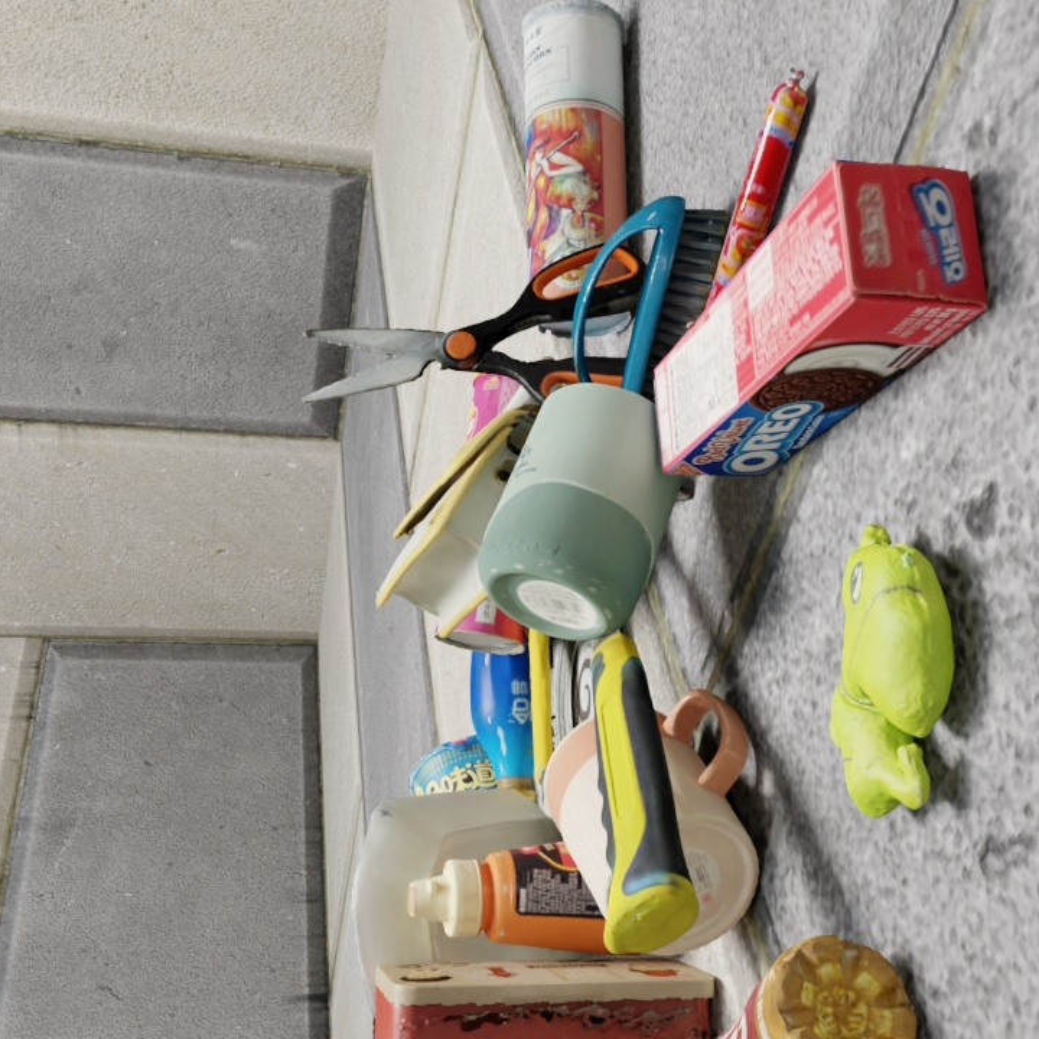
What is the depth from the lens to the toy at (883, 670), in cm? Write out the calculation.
Opposite edges: (904, 544), (878, 817)
Real size parallel to the image plane ≈ 10.1 cm
Apparent size = √((904 − 878)² + (817 − 544)²) = 274 px
Focal length ≈ 1320 px
Depth = focal length × real size ÷ apparent size = 1320 × 10.1 ÷ 274 = 48.7 cm
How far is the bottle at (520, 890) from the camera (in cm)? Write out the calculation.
Opposite edges: (406, 899), (604, 920)
Real size parallel to the image plane ≈ 10.9 cm
Apparent size = √((604 − 406)² + (920 − 899)²) = 199 px
Depth = focal length × real size ÷ apparent size = 1320 × 10.9 ÷ 199 = 72.3 cm
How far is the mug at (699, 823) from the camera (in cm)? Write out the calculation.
Opposite edges: (688, 692), (688, 953)
Real size parallel to the image plane ≈ 13.0 cm
Apparent size = 953 − 692 = 261 px
Depth = focal length × real size ÷ apparent size = 1320 × 13.0 ÷ 261 = 65.7 cm
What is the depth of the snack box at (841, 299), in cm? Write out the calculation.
Opposite edges: (657, 426), (971, 192)
Real size parallel to the image plane ≈ 16.4 cm
Apparent size = √((971 − 657)² + (426 − 192)²) = 392 px
Depth = focal length × real size ÷ apparent size = 1320 × 16.4 ÷ 392 = 55.2 cm
